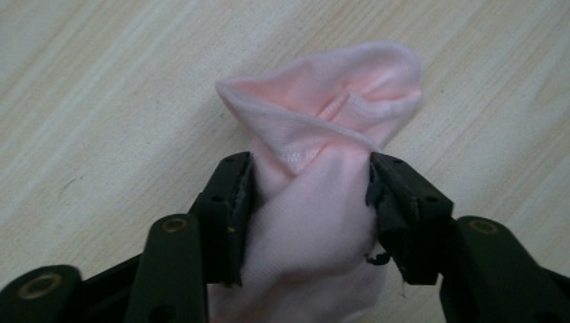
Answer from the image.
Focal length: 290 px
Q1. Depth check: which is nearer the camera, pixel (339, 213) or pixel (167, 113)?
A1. pixel (339, 213)

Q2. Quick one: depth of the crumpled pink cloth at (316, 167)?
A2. 9.3 centimeters

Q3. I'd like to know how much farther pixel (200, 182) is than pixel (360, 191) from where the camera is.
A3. 2.1 centimeters

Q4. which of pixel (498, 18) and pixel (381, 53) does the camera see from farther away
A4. pixel (498, 18)

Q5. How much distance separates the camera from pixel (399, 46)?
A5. 10.0 centimeters

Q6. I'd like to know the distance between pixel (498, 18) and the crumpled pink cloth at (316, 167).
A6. 10.3 centimeters

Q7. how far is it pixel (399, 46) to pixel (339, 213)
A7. 6.1 centimeters

